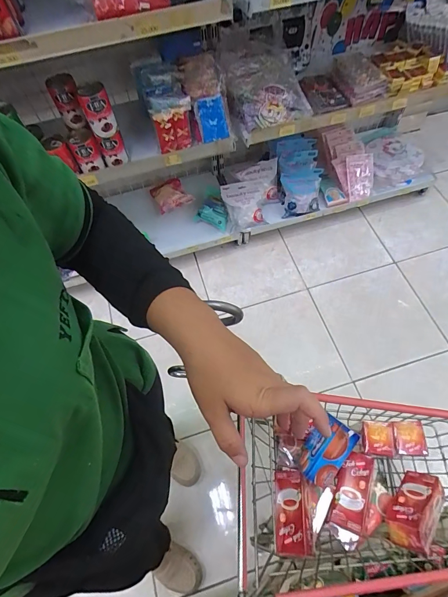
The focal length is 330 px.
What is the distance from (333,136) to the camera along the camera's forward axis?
1.513 m

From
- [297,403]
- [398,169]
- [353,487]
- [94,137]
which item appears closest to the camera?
[297,403]

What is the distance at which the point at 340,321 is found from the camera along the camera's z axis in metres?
1.291

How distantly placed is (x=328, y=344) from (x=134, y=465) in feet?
3.276

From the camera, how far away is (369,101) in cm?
113.2

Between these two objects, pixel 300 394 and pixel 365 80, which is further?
pixel 365 80

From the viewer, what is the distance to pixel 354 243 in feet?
4.715

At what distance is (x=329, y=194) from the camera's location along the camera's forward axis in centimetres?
143.2

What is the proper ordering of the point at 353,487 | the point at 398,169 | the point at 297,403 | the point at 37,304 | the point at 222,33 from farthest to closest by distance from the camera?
the point at 398,169, the point at 222,33, the point at 353,487, the point at 297,403, the point at 37,304

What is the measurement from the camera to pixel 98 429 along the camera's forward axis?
28.0 centimetres

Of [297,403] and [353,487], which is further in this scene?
[353,487]

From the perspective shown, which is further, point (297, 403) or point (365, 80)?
point (365, 80)

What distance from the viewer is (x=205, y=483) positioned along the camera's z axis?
3.436 feet

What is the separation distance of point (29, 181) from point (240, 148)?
1.449m

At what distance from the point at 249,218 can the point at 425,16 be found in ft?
3.126

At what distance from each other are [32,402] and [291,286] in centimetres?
122.4

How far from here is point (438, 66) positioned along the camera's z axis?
1.124m

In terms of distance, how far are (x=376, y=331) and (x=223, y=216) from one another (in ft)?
2.483

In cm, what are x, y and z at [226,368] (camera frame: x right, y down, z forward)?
(0.2, 5.5, 25.7)

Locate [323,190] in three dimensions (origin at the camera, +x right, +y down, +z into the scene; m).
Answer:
(0.435, -0.473, 1.441)

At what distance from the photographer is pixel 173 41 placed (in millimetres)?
1066

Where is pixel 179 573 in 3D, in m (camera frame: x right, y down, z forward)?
(-0.123, 0.762, 0.912)

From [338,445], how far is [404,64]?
1.204m
